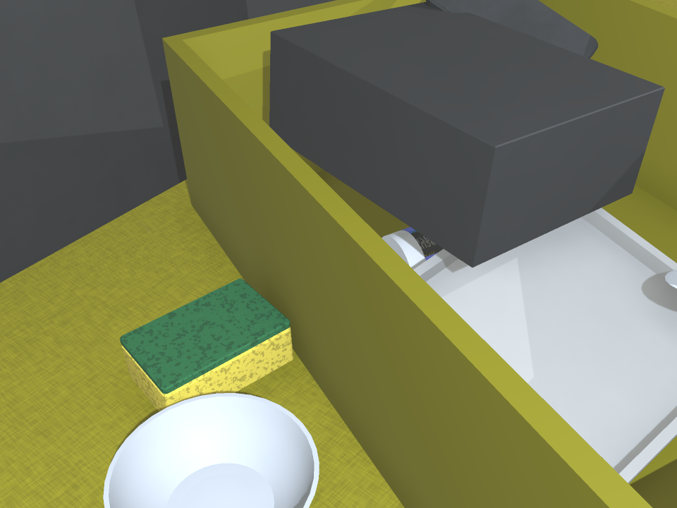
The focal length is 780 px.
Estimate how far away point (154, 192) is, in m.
0.972
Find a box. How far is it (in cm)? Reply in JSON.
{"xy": [460, 123], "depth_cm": 49.4}
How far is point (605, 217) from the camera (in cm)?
60.0
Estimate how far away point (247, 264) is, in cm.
64.7
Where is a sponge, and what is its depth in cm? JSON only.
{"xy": [208, 346], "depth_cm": 55.0}
